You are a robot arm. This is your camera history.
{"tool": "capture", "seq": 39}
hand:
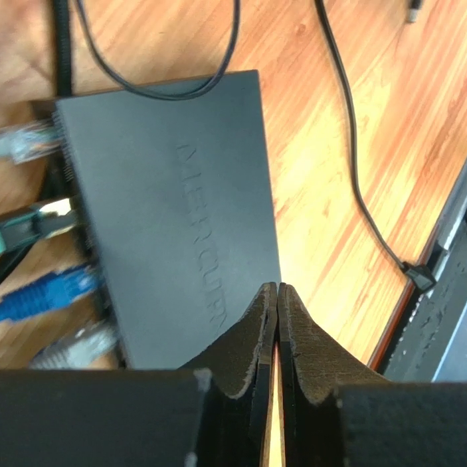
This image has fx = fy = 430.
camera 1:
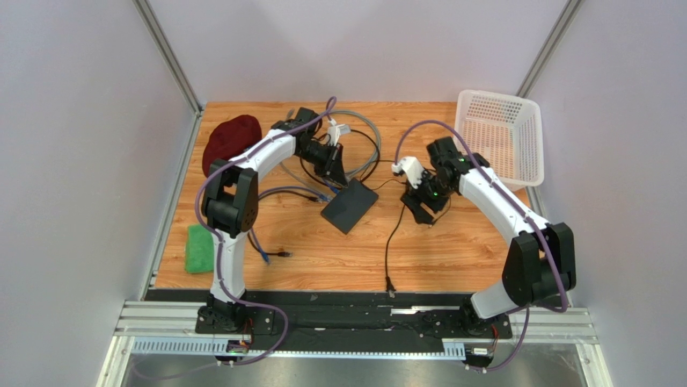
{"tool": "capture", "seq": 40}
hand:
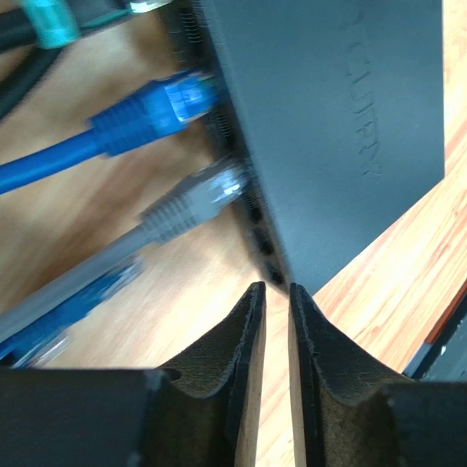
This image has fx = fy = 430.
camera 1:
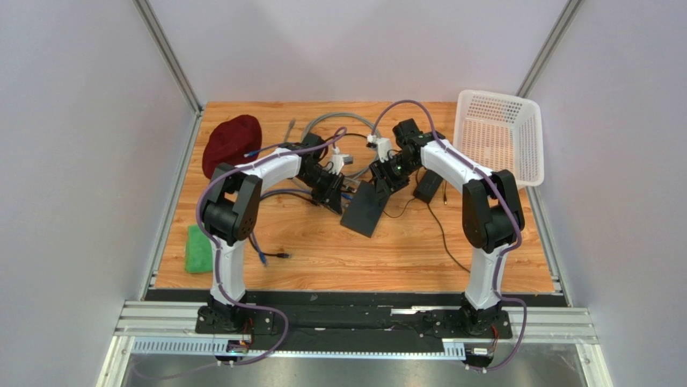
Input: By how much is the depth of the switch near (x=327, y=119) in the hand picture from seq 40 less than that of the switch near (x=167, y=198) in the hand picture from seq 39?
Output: 43 millimeters
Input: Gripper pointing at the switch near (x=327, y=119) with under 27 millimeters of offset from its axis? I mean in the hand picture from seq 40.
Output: No
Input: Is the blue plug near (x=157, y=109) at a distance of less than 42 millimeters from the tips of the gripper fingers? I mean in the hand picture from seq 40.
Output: No
